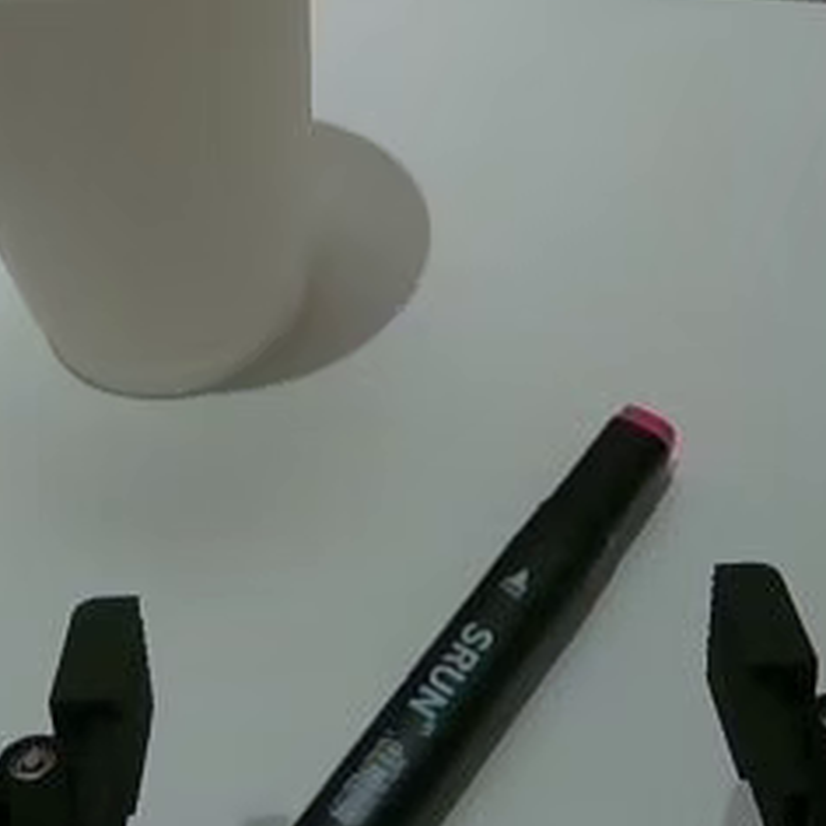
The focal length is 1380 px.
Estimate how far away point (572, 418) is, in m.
0.292
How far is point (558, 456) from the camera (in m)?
0.285
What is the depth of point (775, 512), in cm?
27.1
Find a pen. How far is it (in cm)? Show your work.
Pixel: (439, 726)
Endpoints: (410, 670), (499, 737)
Size in the image = √((499 - 410)² + (737 - 670)²) = 111 px
Real size ≈ 1.9 cm
Depth = focal length × real size / size in the image = 1380 × 1.9 / 111 = 23.6 cm
